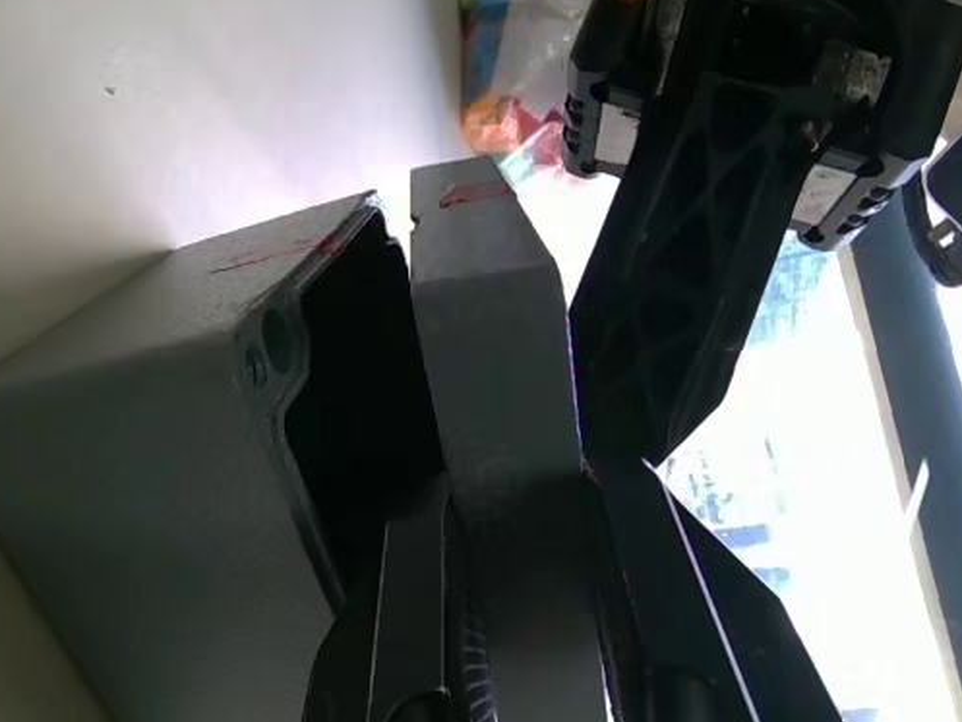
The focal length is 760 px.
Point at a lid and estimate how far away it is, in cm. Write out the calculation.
Location: (486, 326)
Edge pixels: (447, 470), (579, 447)
Span in pixels = √((579 − 447)² + (470 − 447)²) = 134 px
Real span ≈ 1.4 cm
Distance = focal length × real span / span in pixels = 760 × 1.4 / 134 = 7.9 cm
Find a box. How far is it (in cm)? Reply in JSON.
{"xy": [136, 519], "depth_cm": 8.8}
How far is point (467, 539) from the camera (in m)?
0.085
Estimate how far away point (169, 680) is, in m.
0.100
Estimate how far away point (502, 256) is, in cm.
7.9
